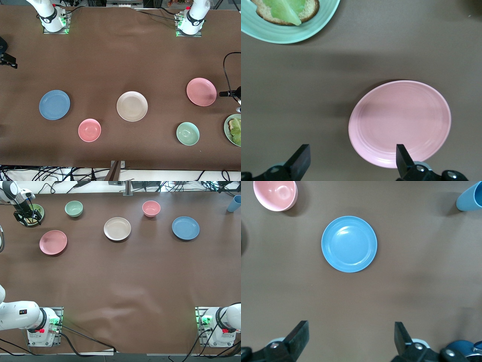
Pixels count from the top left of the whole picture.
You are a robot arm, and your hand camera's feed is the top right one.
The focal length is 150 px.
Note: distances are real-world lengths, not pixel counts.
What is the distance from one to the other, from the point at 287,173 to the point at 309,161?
0.051 m

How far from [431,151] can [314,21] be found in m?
0.329

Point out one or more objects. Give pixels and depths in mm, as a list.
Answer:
- flat round pink plate (399, 122): 305 mm

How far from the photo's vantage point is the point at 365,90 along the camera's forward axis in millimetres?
279

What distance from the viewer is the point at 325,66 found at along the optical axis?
26.0 centimetres

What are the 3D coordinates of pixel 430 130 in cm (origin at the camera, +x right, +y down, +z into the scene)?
(14.2, 8.0, 30.3)

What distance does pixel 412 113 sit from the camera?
0.298m

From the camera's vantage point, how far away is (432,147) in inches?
11.94

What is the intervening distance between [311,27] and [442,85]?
0.255 metres

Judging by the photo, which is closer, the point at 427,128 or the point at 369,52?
the point at 369,52

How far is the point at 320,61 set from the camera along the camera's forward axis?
258 millimetres

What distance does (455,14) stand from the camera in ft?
0.777

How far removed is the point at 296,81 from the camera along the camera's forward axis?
269mm

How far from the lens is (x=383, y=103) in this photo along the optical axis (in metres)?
0.287

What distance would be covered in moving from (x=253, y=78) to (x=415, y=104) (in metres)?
0.311

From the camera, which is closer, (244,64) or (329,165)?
(244,64)

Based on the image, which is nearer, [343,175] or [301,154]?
[301,154]

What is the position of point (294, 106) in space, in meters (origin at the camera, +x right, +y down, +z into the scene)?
(-0.134, 0.029, 0.286)
